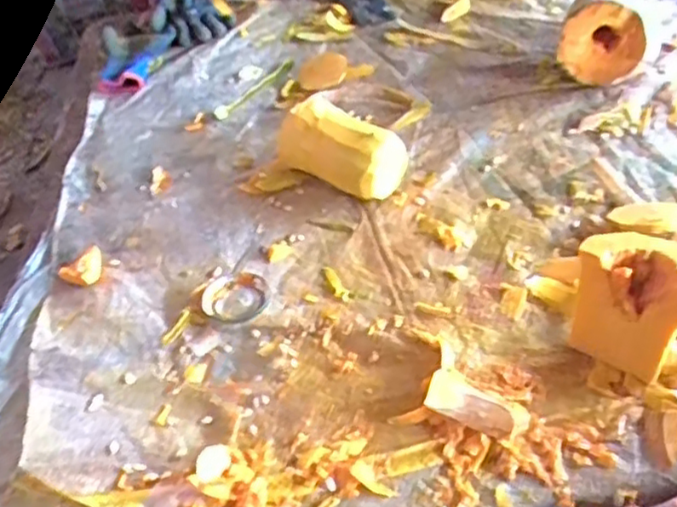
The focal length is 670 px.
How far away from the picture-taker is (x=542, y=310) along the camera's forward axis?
0.630 meters

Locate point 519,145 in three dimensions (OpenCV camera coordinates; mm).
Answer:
(217, -131, 805)

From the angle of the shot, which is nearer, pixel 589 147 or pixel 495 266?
pixel 495 266

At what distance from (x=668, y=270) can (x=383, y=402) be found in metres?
0.248

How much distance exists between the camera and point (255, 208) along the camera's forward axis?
760 mm

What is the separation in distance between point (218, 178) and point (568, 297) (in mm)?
419

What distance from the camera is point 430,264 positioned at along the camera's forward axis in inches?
26.50

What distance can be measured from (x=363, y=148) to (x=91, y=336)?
0.329m

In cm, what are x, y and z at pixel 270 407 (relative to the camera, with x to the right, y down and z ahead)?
(-5.9, 13.4, 58.1)

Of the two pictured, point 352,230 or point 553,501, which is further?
point 352,230

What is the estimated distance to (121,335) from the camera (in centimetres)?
64.6

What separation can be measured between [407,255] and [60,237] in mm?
390

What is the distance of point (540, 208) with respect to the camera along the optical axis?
721 millimetres

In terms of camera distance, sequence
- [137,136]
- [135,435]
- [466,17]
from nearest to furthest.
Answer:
1. [135,435]
2. [137,136]
3. [466,17]

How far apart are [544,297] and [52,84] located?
126.3cm

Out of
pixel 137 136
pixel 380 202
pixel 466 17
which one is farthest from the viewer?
pixel 466 17

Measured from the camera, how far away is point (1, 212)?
130.1cm

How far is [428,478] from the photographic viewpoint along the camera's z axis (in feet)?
1.725

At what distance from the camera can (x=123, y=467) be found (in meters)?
0.546

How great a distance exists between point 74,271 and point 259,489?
313mm

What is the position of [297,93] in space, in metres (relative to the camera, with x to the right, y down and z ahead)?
(-0.055, -0.217, 0.905)

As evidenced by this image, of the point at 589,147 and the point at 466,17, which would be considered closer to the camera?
the point at 589,147

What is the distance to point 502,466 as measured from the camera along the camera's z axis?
524 mm
